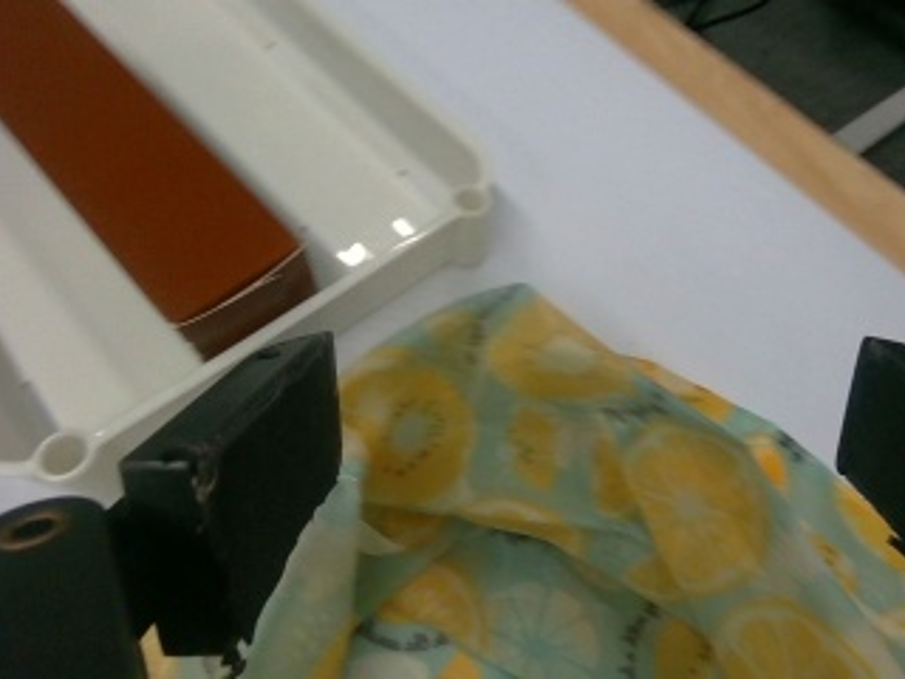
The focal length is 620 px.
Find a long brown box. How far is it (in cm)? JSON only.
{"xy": [193, 236], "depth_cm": 20.1}
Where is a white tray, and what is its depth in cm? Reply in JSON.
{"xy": [63, 372], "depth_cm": 23.1}
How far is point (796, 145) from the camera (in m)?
0.384
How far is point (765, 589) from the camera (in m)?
0.169
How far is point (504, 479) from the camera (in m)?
0.206
